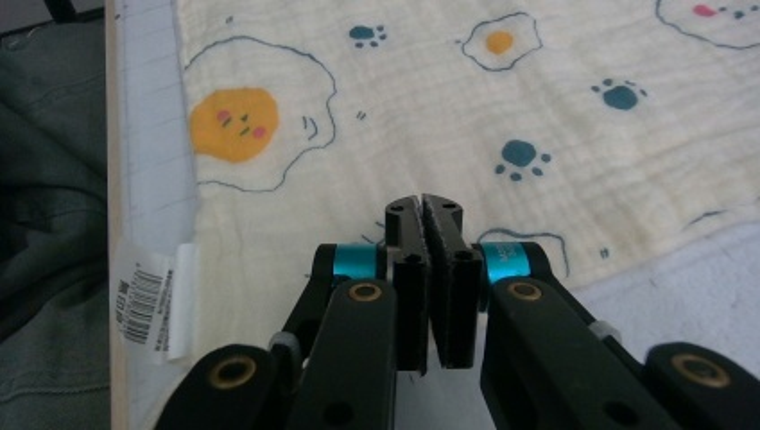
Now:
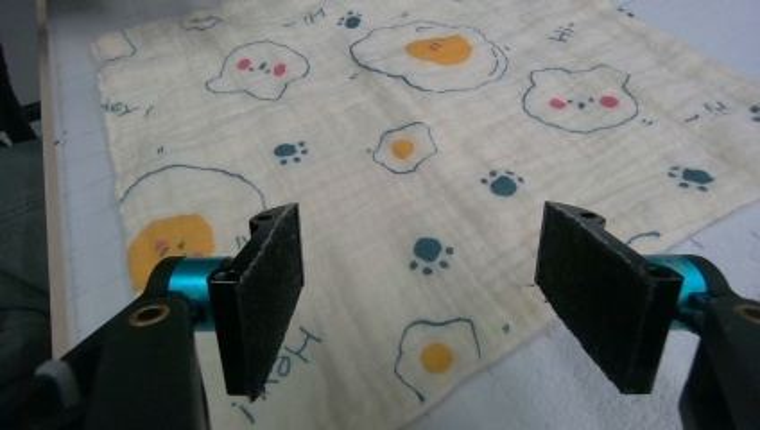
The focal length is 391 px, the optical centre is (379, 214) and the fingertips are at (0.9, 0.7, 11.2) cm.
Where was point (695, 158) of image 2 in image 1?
out of view
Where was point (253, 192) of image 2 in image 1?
[324, 74]
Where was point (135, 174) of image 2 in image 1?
[202, 42]
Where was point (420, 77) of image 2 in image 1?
out of view
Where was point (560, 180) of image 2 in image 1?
[695, 100]
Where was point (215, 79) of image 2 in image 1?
out of view
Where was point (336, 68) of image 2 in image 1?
out of view
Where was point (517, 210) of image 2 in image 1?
[634, 127]
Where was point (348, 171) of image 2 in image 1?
[432, 61]
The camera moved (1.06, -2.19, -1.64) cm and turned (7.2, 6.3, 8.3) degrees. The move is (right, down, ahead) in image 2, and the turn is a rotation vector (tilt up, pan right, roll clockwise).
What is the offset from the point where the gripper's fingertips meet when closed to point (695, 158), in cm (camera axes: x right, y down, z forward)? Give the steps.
Same point in image 1: out of view, so can't triangulate
Depth by eye ≈ 16.7 cm
Right of the camera ≈ 13.7 cm
Down from the camera ≈ -2.4 cm
Offset = (right, down, depth) - fingertips = (13.7, -2.4, 16.7) - (0.9, 0.7, 11.2) = (12.8, -3.1, 5.5) cm
If I closed now, would that point be between the fingertips? no
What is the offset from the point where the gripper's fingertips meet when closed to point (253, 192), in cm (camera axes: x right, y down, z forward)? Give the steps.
Same point in image 1: (324, 74)
Lens distortion: small
With the camera's turn undone = (324, 74) rotated by (-7.2, -6.3, -8.3) degrees = (266, 137)
Shift in y = 137 - 192 = -55 px
Pixels from centre = 137 - 214 = -77 px
Depth = (focal length · move down - pixels from centre · move ahead) / shift = (391 · (-2.19) - (-77) · (-1.64)) / (-55) = (-856.29 - 126.28) / (-55) = -982.57 / (-55) = 17.9 cm
Right of the camera = (x - centre x) · depth / focal length = (253 - 379) · 17.9 / 391 = -5.8 cm
Down from the camera = (y - centre y) · depth / focal length = (192 - 214) · 17.9 / 391 = -1.0 cm
Offset = (right, down, depth) - fingertips = (-5.8, -1.0, 17.9) - (0.9, 0.7, 11.2) = (-6.7, -1.7, 6.7) cm
If I closed now, would that point be between the fingertips? no
